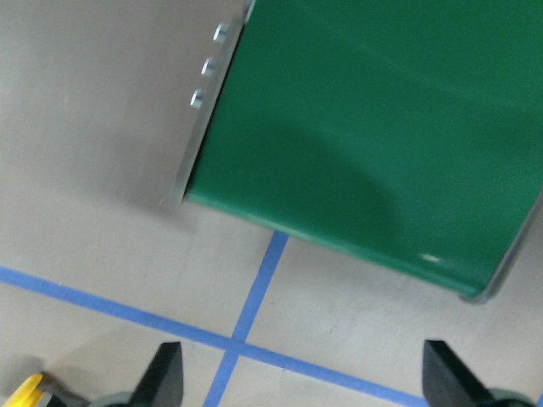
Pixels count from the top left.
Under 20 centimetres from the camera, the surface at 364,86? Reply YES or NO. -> YES
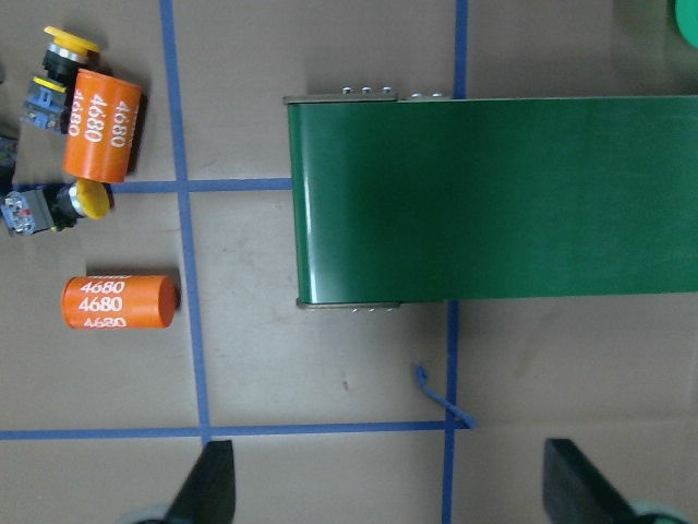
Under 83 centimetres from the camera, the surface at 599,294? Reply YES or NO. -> YES
